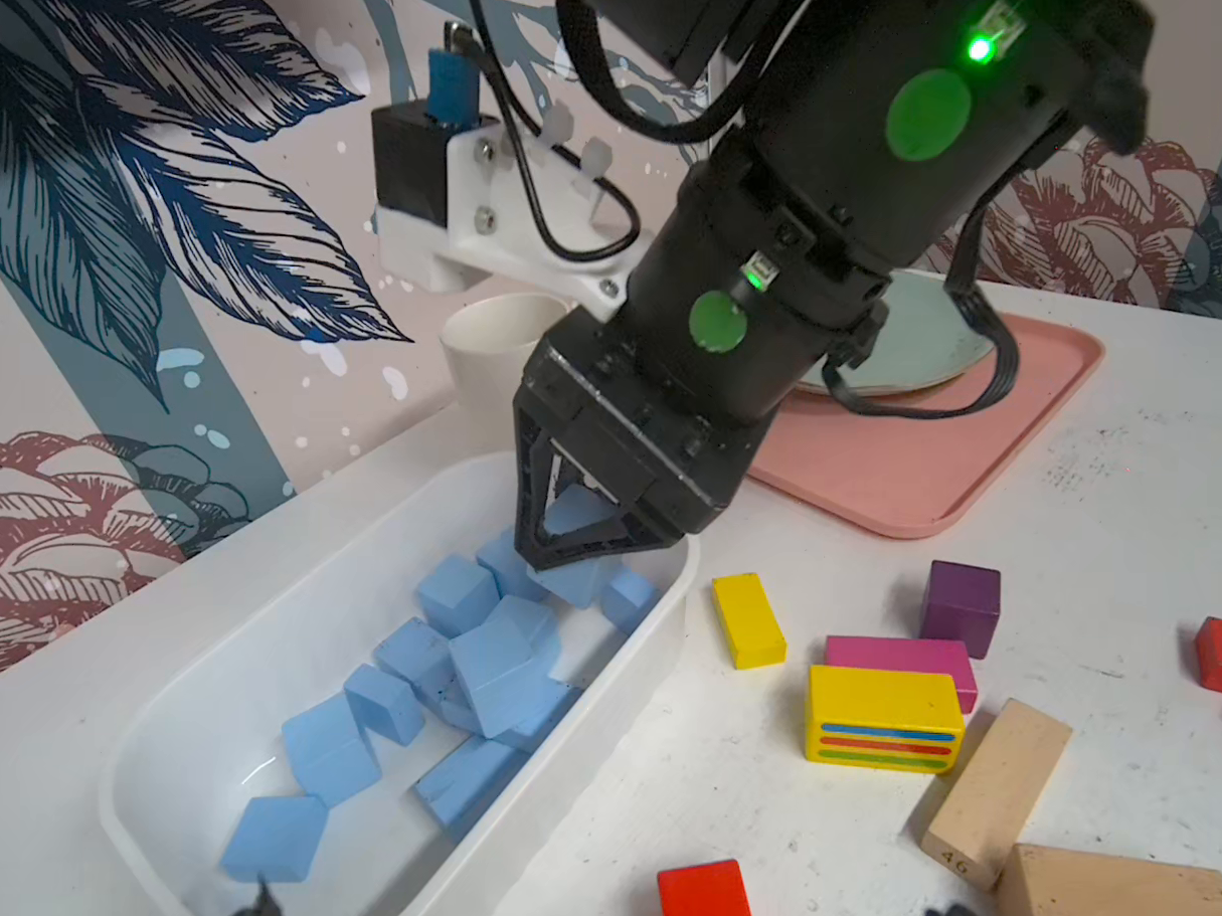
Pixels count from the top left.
- closer to camera (the blue block near 281,826 vs the red cube near 703,897): The red cube.
- estimated depth of the purple block near 965,591: 312mm.
- the purple block near 965,591–the blue block near 281,826 distance: 318mm.
- the blue block near 281,826 physical width: 35mm.
